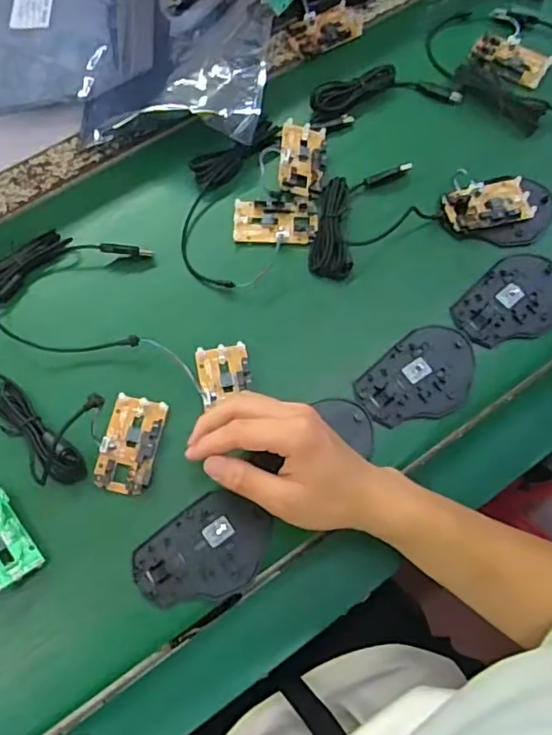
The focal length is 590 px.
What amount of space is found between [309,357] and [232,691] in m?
0.269

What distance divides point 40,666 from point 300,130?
0.530 metres

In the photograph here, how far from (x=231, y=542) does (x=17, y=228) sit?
13.92 inches

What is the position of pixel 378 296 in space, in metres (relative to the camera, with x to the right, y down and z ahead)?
(0.092, -0.064, 0.541)

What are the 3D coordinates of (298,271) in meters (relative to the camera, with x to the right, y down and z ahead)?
(0.020, -0.089, 0.550)

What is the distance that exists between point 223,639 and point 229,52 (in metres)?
0.547

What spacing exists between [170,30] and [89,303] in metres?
0.341

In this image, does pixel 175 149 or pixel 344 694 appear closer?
pixel 344 694

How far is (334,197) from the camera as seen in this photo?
0.563 metres

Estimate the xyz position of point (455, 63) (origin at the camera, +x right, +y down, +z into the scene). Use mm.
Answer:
(196, -335, 660)

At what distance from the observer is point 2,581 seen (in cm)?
42.3

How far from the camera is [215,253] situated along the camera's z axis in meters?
0.554

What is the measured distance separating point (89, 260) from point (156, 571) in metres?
0.290

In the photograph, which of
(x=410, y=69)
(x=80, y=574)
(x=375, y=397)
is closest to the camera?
(x=80, y=574)

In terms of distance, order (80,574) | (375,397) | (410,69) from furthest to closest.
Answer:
1. (410,69)
2. (375,397)
3. (80,574)

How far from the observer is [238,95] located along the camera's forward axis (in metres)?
0.567

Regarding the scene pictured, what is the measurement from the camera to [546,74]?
666 millimetres

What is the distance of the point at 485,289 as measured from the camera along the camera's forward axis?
55.5 centimetres

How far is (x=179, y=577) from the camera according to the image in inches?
17.69

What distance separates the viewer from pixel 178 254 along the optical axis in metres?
0.552

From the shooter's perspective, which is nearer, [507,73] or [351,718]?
[351,718]

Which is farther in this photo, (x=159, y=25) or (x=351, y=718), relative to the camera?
(x=159, y=25)

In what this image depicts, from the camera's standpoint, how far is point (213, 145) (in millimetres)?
589
